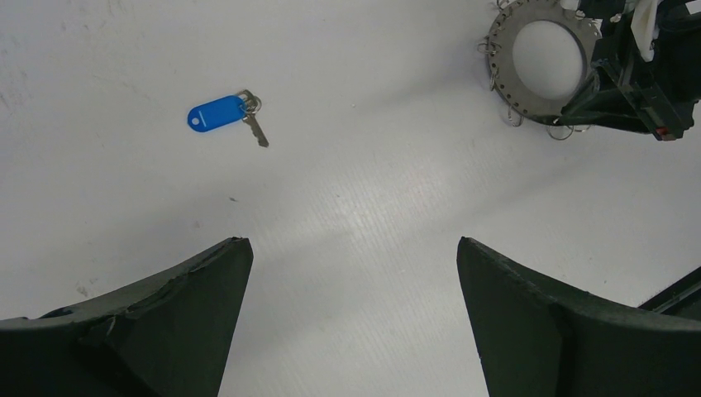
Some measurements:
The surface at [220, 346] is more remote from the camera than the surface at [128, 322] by 4.7cm.
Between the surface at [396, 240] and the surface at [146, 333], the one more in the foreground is the surface at [146, 333].
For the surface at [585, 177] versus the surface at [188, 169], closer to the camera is the surface at [188, 169].
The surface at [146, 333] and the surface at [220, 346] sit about 4.6cm from each other.
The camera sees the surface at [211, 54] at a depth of 30.6cm.
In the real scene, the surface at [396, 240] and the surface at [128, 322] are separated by 26.8cm, point to point.
